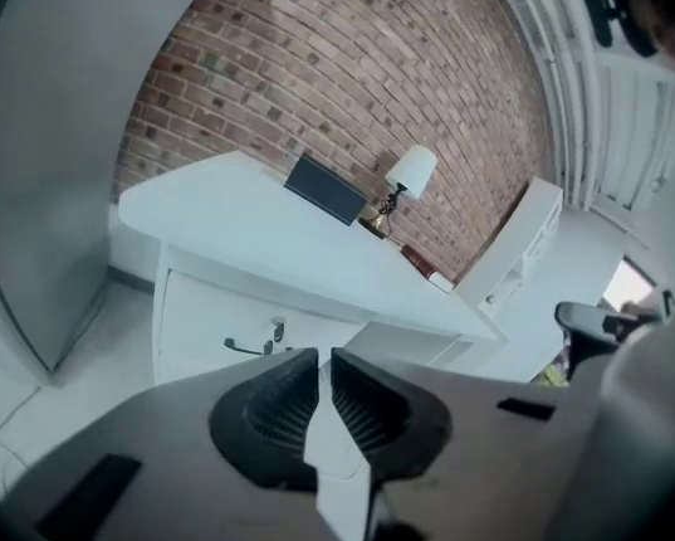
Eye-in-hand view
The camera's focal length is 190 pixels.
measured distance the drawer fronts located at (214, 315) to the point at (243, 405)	215 millimetres.
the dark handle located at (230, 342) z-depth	255 millimetres.
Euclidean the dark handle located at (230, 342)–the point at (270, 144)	604 millimetres.
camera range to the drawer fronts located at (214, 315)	218 millimetres.
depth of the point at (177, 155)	432 millimetres.
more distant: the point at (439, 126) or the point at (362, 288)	The point at (439, 126).
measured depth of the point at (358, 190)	448 millimetres.
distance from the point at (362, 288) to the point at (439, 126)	898 millimetres.
